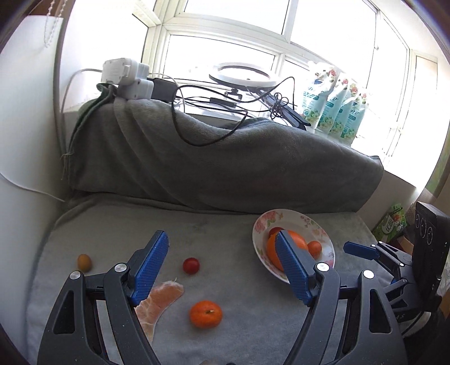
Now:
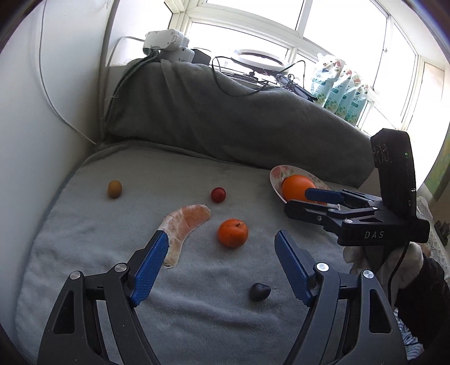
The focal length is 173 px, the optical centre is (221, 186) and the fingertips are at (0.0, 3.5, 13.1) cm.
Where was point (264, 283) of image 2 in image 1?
[239, 361]
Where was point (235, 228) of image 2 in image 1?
[206, 314]
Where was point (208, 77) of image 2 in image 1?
[166, 121]
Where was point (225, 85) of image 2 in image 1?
[189, 130]
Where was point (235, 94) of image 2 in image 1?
[203, 141]
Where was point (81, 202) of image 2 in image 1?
[57, 274]
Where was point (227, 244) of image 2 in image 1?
[200, 326]
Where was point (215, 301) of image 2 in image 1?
out of view
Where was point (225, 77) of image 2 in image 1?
[188, 119]
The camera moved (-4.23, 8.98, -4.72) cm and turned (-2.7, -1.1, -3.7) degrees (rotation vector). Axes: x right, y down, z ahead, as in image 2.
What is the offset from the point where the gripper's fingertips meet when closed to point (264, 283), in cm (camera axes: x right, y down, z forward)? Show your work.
Match in image 1: (239, 361)
Lens distortion: too large to triangulate
Estimated depth: about 18.9 cm
Right of the camera: about 5.4 cm
Down from the camera: about 12.3 cm
Offset = (right, down, depth) - fingertips = (5.4, 12.3, 18.9) - (0.0, 3.5, 13.1) = (5.4, 8.8, 5.8) cm
Would closing now pinch that exact spot? no
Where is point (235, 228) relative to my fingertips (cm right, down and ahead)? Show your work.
Match in image 1: (206, 314)
Lens distortion: too large to triangulate
Estimated depth: about 21.6 cm
Right of the camera: about 1.7 cm
Down from the camera: about 5.4 cm
Offset = (right, down, depth) - fingertips = (1.7, 5.4, 21.6) - (0.0, 3.5, 13.1) = (1.7, 1.9, 8.5) cm
Would closing now pinch that exact spot? no
